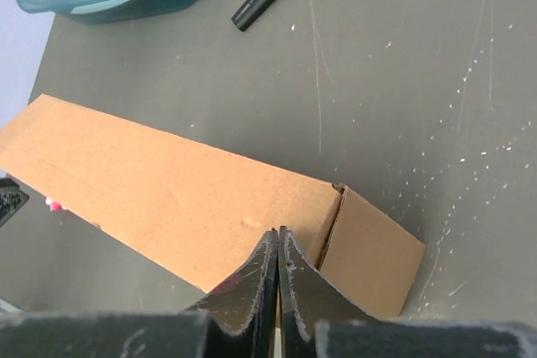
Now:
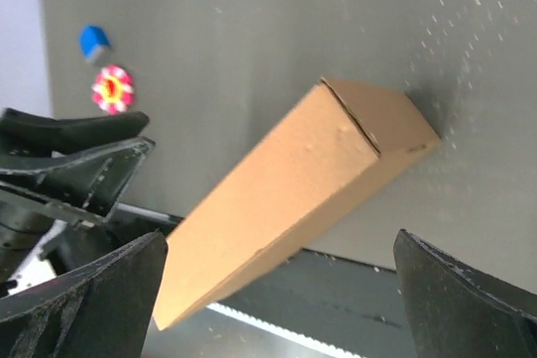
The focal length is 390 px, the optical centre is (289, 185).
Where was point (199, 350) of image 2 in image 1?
out of view
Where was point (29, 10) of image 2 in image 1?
[18, 96]
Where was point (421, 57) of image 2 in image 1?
[397, 209]
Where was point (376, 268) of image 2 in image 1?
out of view
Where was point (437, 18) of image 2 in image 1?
[417, 170]
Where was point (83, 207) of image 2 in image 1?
out of view
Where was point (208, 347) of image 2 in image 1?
out of view
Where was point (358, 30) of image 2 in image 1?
[330, 168]
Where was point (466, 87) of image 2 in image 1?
[446, 253]
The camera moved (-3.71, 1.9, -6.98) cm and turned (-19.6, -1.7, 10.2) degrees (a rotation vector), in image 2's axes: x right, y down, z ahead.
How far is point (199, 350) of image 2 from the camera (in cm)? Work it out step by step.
Match in image 1: out of view, so can't triangulate
Depth by eye: about 61.2 cm
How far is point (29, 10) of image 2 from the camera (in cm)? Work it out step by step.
Match in image 1: (18, 96)
Lens distortion: small
With the camera's turn undone = (18, 96) rotated by (19.6, 1.7, -10.2) degrees = (-23, 0)
Shift in x = -23 - 29 = -52 px
Pixels from centre = -23 - 289 = -312 px
Depth = (focal length * move right - pixels from centre * move ahead) / shift = (390 * (-3.71) - (-312) * (-6.98)) / (-52) = (-1446.9 - 2177.76) / (-52) = -3624.66 / (-52) = 69.7 cm
